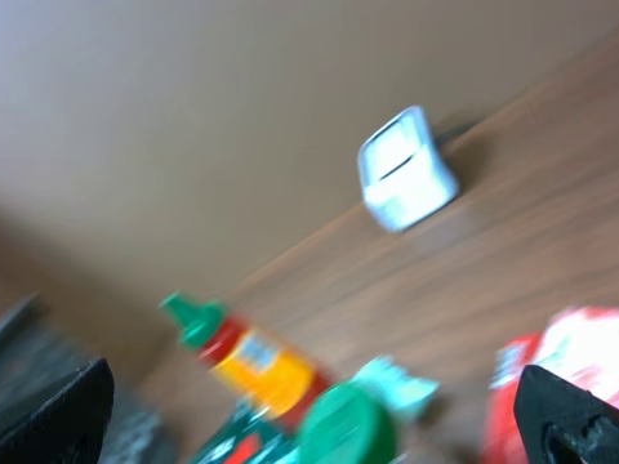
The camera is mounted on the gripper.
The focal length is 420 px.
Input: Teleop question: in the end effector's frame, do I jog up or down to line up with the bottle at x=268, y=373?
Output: down
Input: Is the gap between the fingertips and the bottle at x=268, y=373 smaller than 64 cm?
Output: yep
